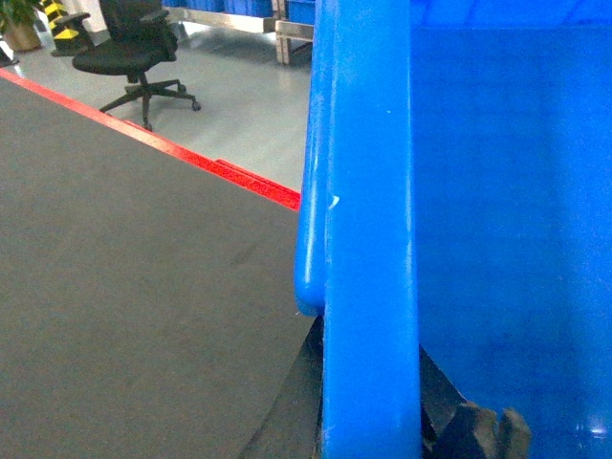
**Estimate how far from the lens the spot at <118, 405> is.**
332 mm.

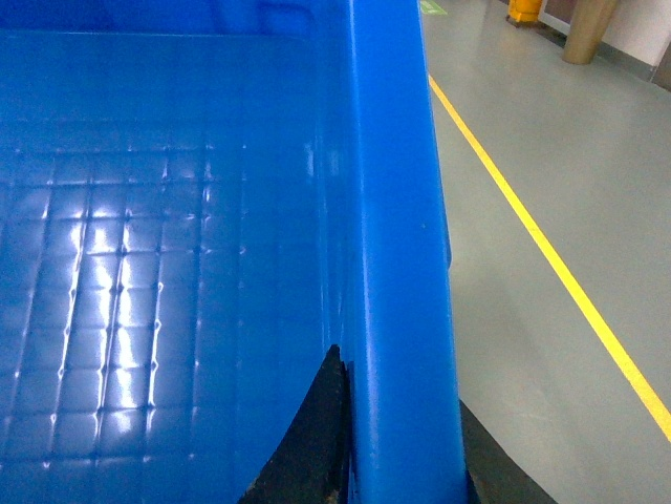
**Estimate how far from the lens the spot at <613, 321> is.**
1396 mm.

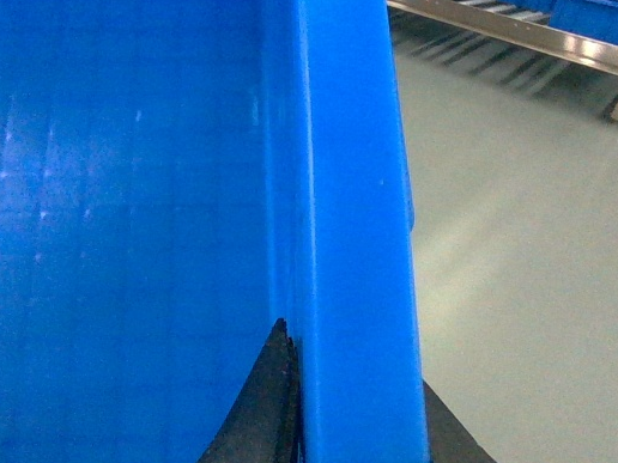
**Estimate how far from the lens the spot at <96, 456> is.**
199 mm.

